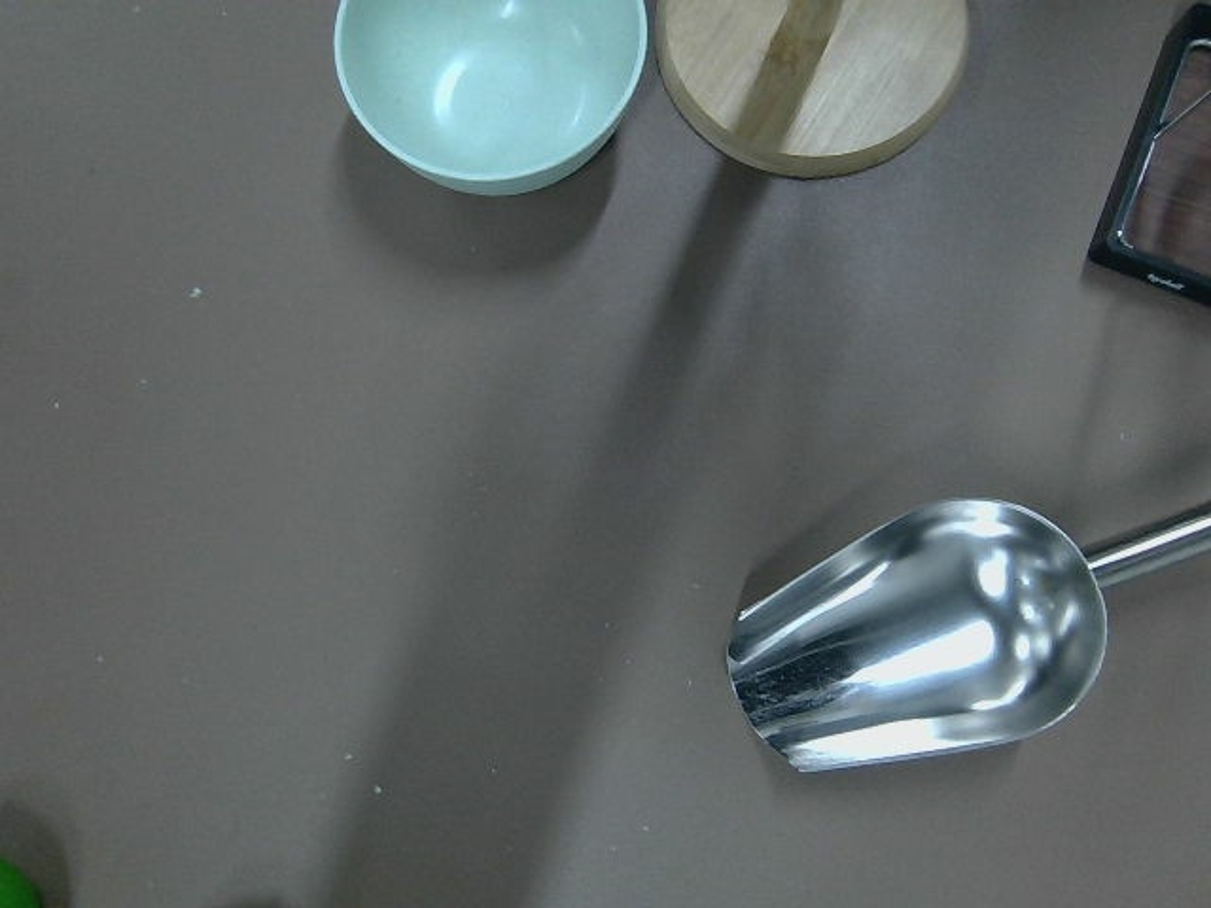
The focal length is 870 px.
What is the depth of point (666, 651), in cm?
38.8
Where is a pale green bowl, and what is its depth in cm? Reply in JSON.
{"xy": [489, 86], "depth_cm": 42.3}
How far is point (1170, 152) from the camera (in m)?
0.411
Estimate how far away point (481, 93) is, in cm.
42.2
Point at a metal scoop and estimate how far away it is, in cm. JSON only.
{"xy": [928, 634], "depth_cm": 37.0}
